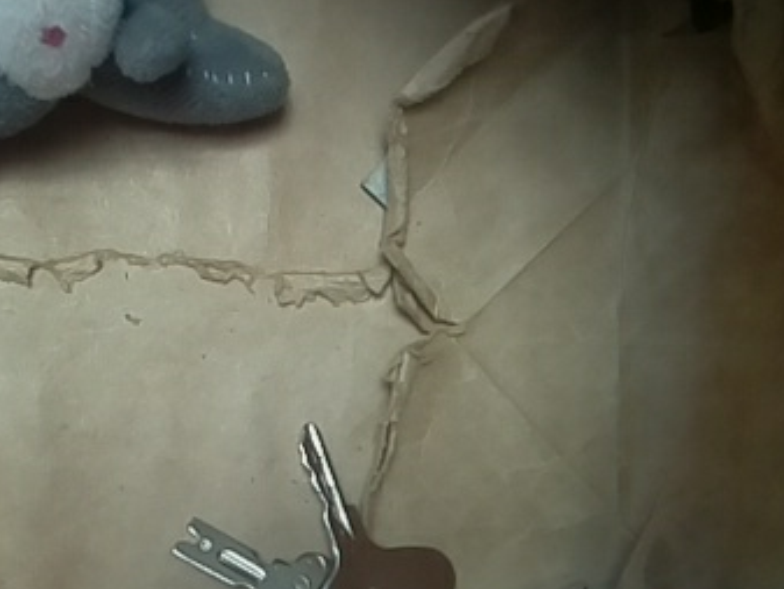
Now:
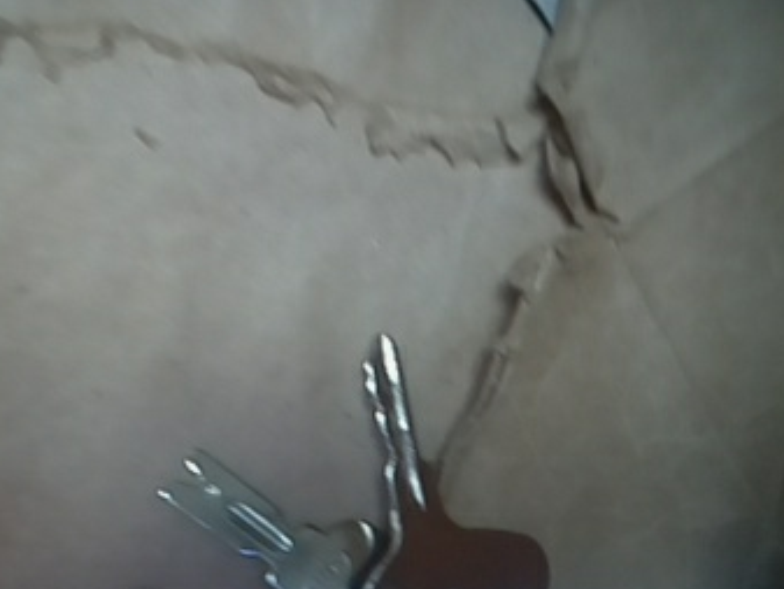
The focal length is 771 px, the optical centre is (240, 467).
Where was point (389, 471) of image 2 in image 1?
[325, 515]
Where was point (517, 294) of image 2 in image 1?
[390, 384]
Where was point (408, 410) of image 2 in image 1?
[333, 472]
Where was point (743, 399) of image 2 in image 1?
[573, 430]
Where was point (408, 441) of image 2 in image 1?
[335, 493]
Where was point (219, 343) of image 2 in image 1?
[198, 444]
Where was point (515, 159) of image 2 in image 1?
[375, 295]
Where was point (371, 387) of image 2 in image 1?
[304, 460]
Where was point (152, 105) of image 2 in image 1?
[134, 300]
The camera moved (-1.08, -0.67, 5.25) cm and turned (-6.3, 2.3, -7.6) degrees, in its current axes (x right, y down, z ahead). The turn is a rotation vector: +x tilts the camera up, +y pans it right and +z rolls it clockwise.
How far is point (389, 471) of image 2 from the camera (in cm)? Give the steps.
In image 1: (325, 515)
Lens distortion: small
Corrected for the turn = (325, 515) rotated by (6.3, -2.3, 7.6) degrees = (292, 439)
Shift in x = 292 - 389 = -97 px
Pixels from centre = 292 - 240 = 52 px
Depth = (focal length × move right - pixels from centre × move ahead) / shift = (771 × (-1.08) - 52 × 5.25) / (-97) = (-832.68 - 273) / (-97) = -1105.68 / (-97) = 11.4 cm
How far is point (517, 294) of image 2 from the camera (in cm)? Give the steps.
In image 1: (390, 384)
Lens distortion: small
Corrected for the turn = (390, 384) rotated by (6.3, -2.3, 7.6) degrees = (376, 317)
Shift in x = 376 - 517 = -141 px
Pixels from centre = 376 - 240 = 136 px
Depth = (focal length × move right - pixels from centre × move ahead) / shift = (771 × (-1.08) - 136 × 5.25) / (-141) = (-832.68 - 714) / (-141) = -1546.68 / (-141) = 11.0 cm
